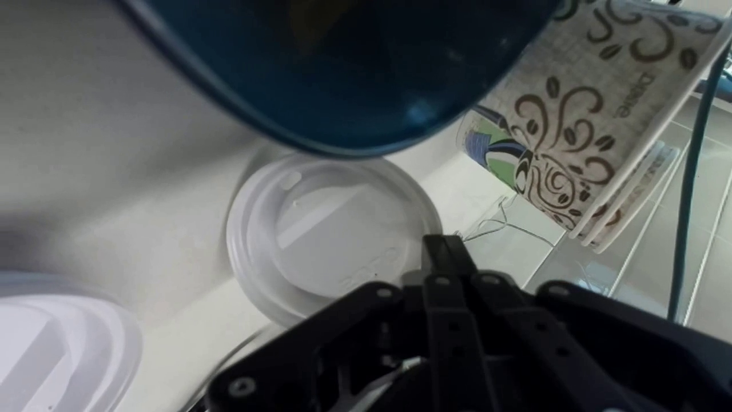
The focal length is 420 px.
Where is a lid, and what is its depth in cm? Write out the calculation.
Location: (331, 218)
Opposite edges: (231, 264), (420, 188)
Span in the image = √((420 − 231)² + (264 − 188)²) = 204 px
Real span ≈ 8.6 cm
Distance from the camera = focal length × real span ÷ span in the image = 420 × 8.6 ÷ 204 = 17.7 cm
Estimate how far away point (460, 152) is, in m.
0.359
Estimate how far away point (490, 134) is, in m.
0.309
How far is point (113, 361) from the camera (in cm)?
14.5
